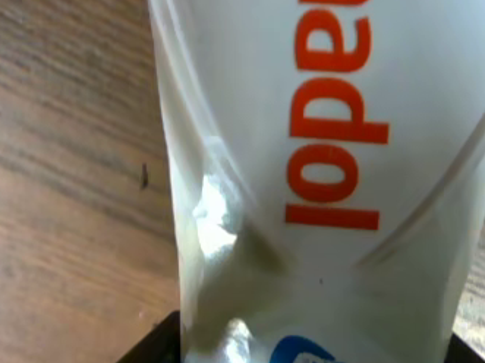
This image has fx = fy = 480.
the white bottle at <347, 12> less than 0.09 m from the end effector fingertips Yes
